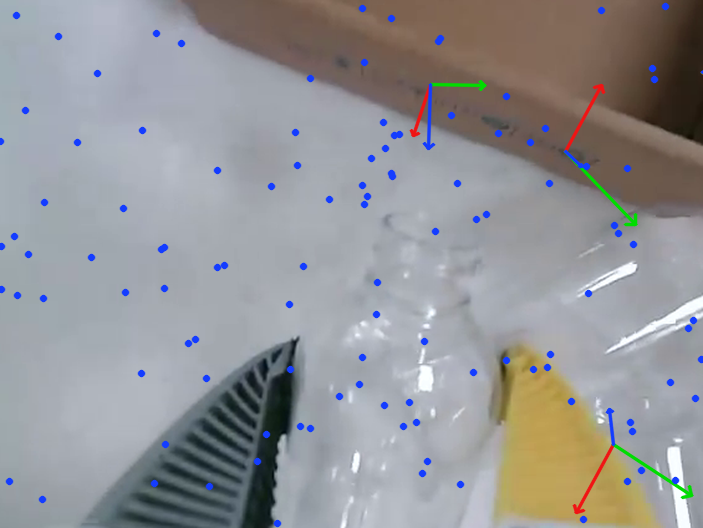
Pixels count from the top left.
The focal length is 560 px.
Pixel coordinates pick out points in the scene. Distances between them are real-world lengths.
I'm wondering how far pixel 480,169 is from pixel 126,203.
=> About 116 millimeters
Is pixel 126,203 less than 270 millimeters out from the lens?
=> Yes
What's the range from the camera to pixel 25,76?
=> About 191 millimeters
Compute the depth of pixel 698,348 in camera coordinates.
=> About 175 millimeters
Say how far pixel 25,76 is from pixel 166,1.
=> About 54 millimeters
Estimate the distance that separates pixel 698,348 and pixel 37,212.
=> About 219 millimeters
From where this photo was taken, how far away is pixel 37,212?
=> About 191 millimeters
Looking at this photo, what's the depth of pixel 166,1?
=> About 186 millimeters
